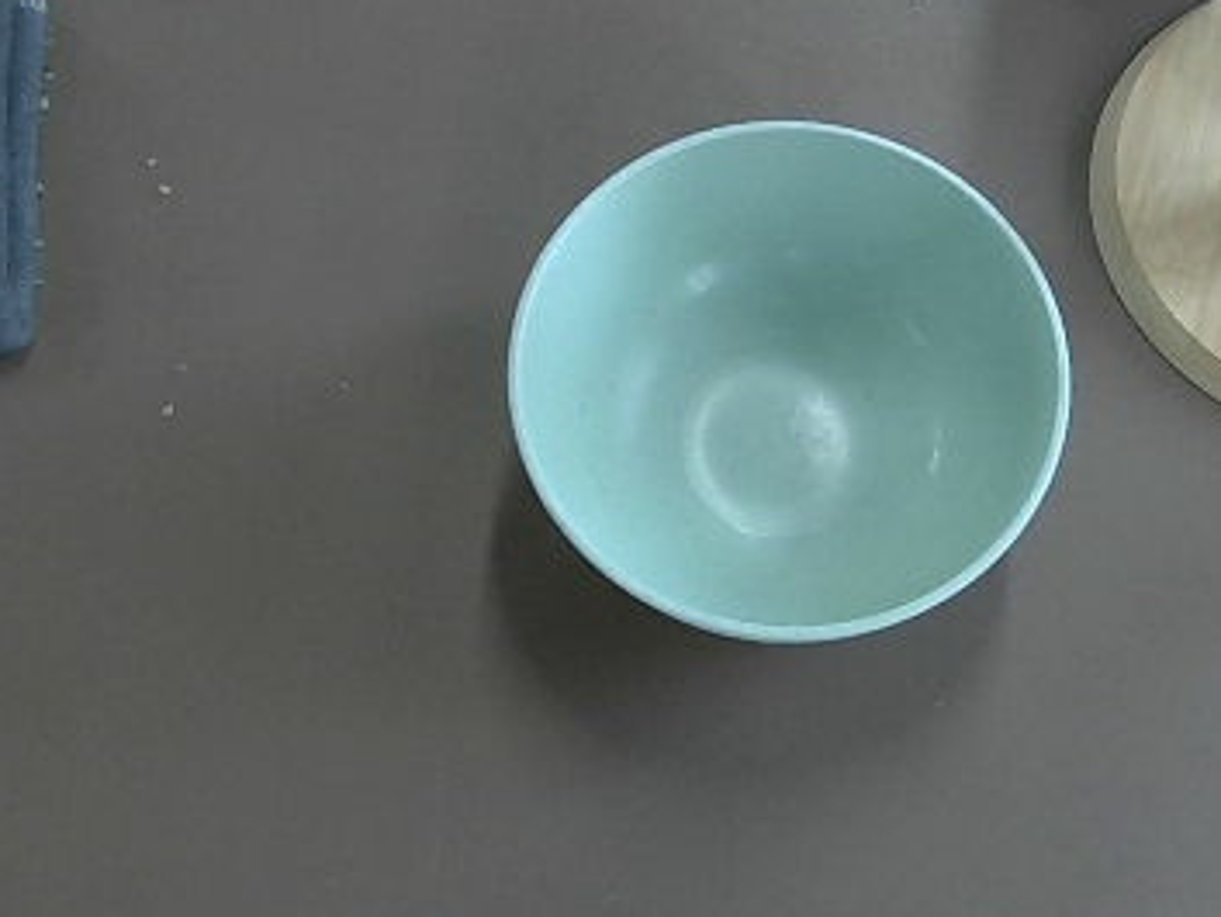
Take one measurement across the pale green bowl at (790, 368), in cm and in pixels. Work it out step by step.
Actual size ~ 13.3 cm
Opposite edges: (510, 382), (1067, 382)
Size in the image = 1067 - 510 = 557 px
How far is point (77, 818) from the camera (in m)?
0.39
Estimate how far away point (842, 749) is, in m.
0.41
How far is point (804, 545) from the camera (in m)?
0.41
